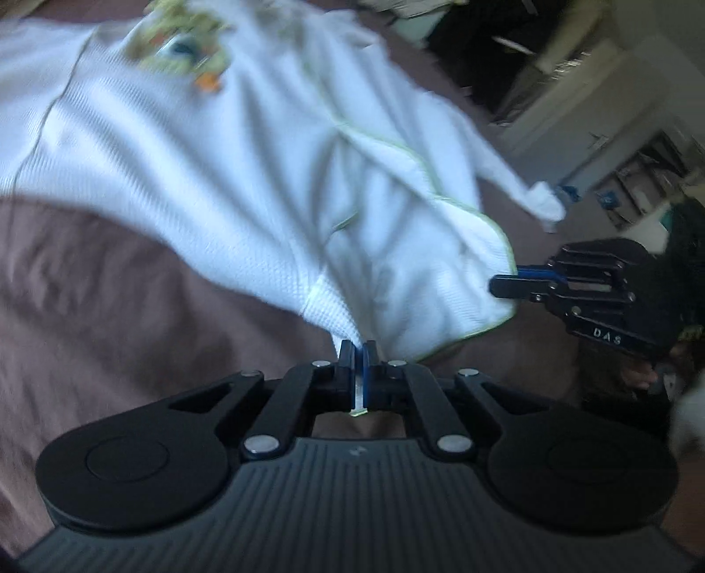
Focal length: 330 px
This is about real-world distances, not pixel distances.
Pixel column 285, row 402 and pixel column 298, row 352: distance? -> My estimate is 11.4 centimetres.
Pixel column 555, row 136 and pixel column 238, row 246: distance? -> My estimate is 282.6 centimetres.
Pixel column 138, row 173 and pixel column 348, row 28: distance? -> My estimate is 49.1 centimetres.
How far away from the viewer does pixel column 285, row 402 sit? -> About 7.7 centimetres.
